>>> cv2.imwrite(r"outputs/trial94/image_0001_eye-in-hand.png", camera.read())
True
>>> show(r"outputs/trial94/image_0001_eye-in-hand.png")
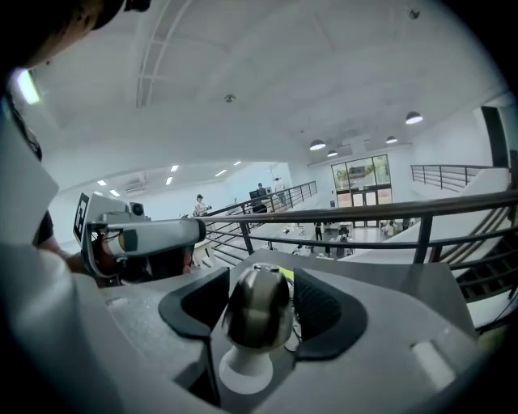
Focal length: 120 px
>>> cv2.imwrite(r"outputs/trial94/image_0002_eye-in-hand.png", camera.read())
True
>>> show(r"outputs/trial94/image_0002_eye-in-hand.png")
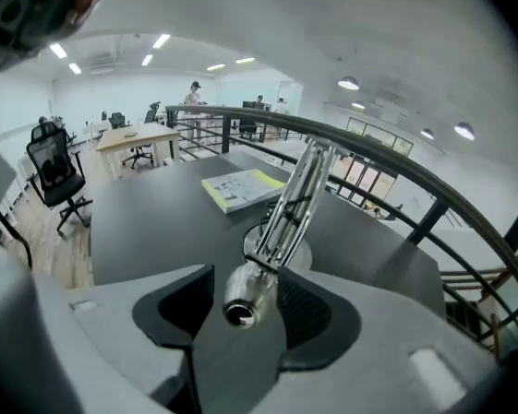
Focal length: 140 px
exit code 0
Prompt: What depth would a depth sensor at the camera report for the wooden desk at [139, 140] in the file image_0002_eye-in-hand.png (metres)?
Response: 0.9

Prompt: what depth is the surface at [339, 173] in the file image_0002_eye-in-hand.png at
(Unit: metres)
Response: 7.2

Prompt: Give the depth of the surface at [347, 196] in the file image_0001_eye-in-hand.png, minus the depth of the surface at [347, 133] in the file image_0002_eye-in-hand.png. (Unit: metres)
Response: 6.1

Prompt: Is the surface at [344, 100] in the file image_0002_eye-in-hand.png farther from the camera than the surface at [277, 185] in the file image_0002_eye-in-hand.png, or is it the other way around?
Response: surface at [344, 100] in the file image_0002_eye-in-hand.png

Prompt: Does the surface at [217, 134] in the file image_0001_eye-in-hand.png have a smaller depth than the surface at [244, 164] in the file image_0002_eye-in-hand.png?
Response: no

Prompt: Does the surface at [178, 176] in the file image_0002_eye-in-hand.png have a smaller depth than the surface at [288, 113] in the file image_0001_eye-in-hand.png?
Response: yes

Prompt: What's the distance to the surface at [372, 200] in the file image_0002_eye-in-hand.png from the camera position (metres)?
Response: 0.6

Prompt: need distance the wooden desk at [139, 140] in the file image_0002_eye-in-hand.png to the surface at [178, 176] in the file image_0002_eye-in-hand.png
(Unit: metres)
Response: 1.0

